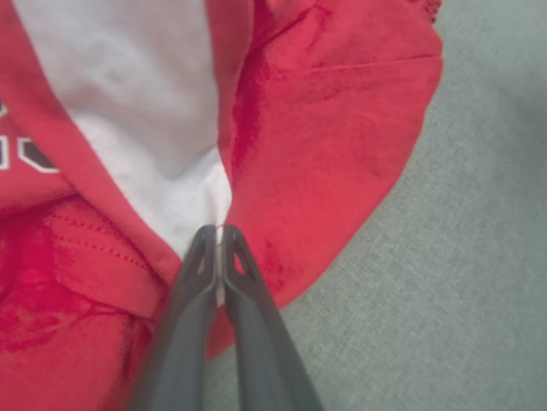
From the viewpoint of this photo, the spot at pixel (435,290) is 14.6 centimeters away.
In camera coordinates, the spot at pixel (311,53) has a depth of 12.0 centimeters.
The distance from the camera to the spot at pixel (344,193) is 12.4 centimeters.
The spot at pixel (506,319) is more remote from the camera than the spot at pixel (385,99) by 2.9 centimeters.
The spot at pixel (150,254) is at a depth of 8.8 centimeters.
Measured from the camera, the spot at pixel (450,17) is 22.9 centimeters away.
